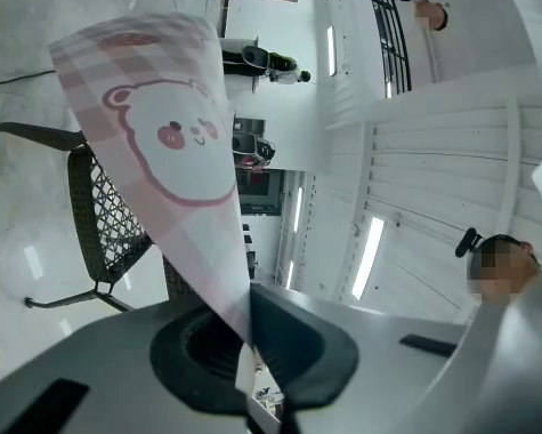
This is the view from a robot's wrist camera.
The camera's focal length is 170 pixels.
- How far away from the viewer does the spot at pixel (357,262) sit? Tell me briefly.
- The spot at pixel (357,262) is at a depth of 2362 millimeters.
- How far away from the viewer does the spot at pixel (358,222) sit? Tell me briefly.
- The spot at pixel (358,222) is at a depth of 2364 millimeters.
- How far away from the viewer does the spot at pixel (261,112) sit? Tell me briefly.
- The spot at pixel (261,112) is at a depth of 3209 millimeters.
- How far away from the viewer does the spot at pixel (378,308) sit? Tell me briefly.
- The spot at pixel (378,308) is at a depth of 2039 millimeters.
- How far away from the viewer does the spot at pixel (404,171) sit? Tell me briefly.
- The spot at pixel (404,171) is at a depth of 1809 millimeters.
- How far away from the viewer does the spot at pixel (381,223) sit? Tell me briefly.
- The spot at pixel (381,223) is at a depth of 2084 millimeters.
